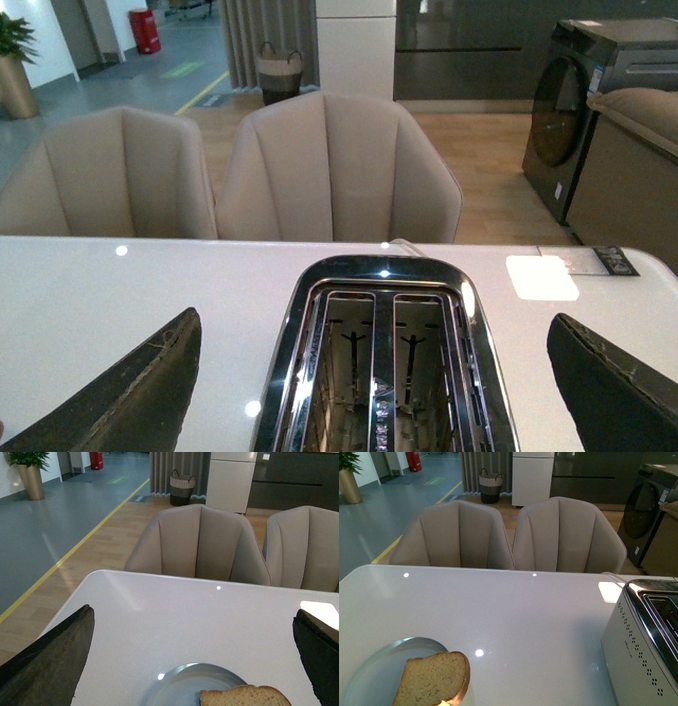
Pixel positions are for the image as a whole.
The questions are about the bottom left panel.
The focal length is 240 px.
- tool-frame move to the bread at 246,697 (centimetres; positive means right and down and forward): [11, 31, 15]
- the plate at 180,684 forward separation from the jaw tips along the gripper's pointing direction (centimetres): 19
